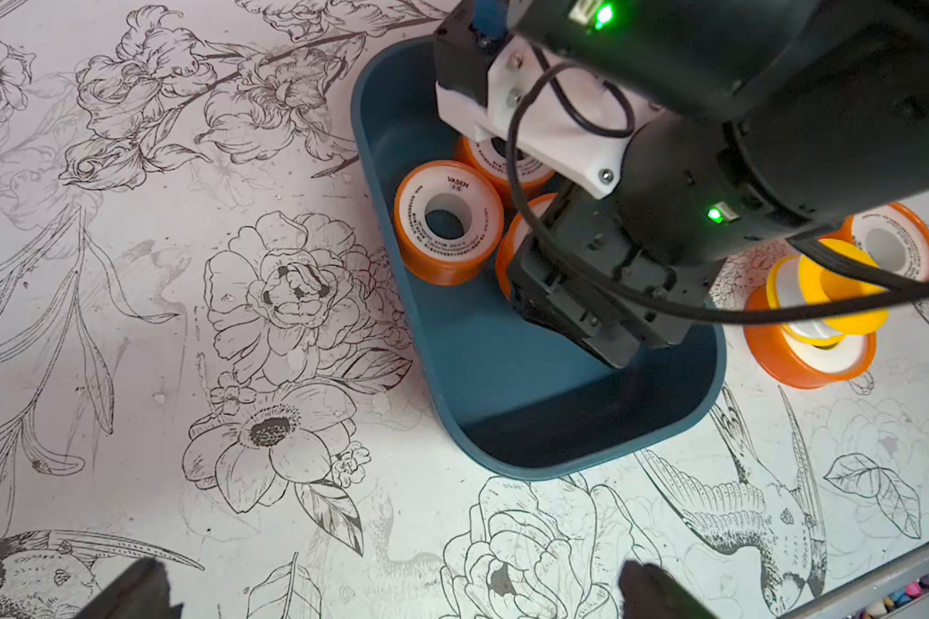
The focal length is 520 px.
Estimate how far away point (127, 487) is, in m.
0.286
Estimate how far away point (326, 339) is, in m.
0.321
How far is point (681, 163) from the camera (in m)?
0.169
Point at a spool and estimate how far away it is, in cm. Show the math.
Pixel: (442, 190)
Opposite edges: (436, 161), (462, 282)
Apparent size = sqrt((462 - 436)^2 + (282 - 161)^2) = 124 px
Real size ≈ 7.5 cm
Depth = focal length * real size / apparent size = 520 * 7.5 / 124 = 31.5 cm
